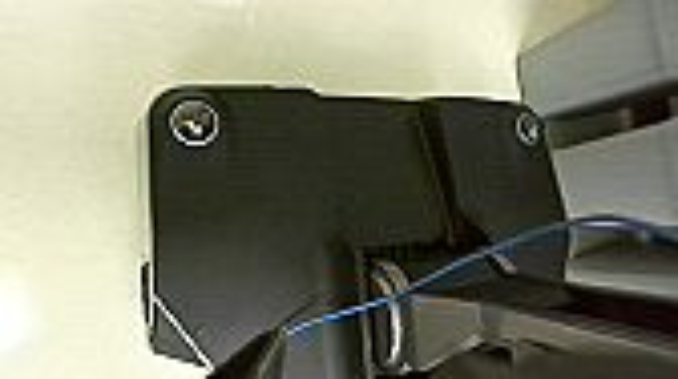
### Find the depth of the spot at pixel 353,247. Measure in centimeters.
The spot at pixel 353,247 sits about 48.4 cm away.

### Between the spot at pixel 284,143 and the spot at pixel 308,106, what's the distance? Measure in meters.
Approximately 0.062 m.

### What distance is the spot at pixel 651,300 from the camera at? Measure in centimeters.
It's about 26.9 cm away.

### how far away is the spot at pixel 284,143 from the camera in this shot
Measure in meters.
Approximately 0.466 m.

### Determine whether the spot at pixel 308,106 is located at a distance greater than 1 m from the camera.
nope

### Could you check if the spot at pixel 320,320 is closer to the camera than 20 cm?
nope

